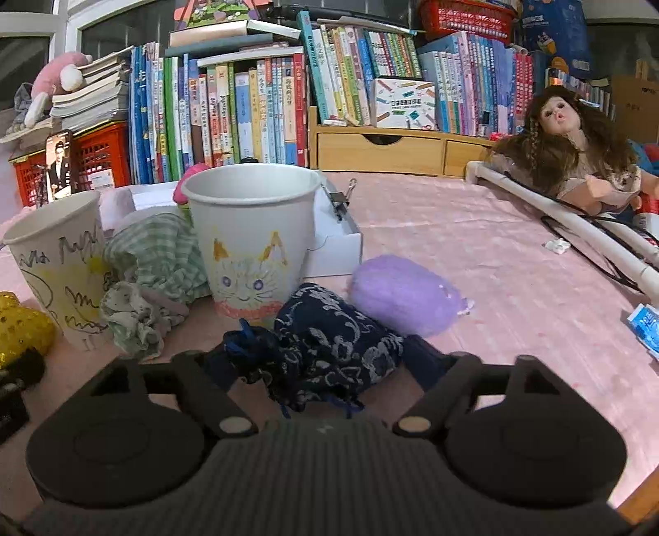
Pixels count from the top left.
Input: Where in the image do you see the navy pouch, and how far from the camera (in metres)?
Output: (330, 355), 0.118m
Input: Point (571, 212) from point (451, 156), distance? Give it in metres. Use a full sentence.
Output: The distance separating point (571, 212) and point (451, 156) is roughly 0.294m.
